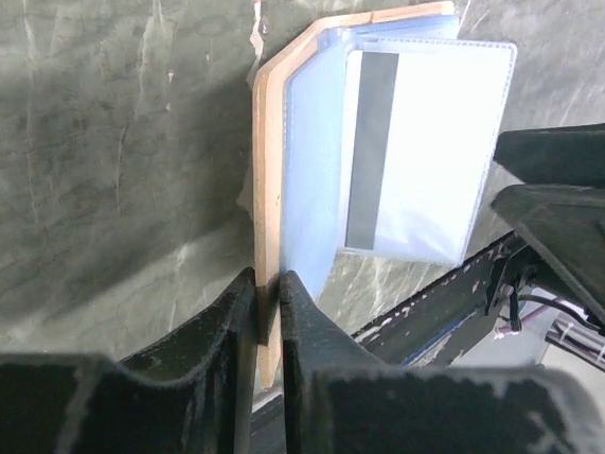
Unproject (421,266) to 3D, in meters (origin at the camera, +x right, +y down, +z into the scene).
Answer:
(0.079, 0.026, 0.308)

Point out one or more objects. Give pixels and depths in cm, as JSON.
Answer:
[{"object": "dark-banded card", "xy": [417, 155], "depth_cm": 18.5}, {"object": "card holder", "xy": [312, 144], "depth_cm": 15.5}]

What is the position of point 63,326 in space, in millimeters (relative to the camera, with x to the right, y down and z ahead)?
(-75, 31, 140)

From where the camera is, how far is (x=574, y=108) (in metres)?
0.40

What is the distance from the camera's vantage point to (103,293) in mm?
146

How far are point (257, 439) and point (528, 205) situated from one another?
183 millimetres

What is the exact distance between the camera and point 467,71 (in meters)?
0.17

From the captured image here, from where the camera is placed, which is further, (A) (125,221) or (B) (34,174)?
(A) (125,221)

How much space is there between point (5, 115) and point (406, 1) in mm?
157

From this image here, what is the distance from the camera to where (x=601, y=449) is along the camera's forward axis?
3.2cm

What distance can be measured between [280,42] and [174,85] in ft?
0.14

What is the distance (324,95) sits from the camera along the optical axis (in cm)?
15.8

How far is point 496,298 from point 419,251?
0.27 metres

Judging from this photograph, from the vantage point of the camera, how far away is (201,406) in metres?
0.06

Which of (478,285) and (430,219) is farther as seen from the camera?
(478,285)

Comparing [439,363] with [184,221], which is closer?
[184,221]

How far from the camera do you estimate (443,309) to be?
37.0 centimetres

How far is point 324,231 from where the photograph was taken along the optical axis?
189 mm
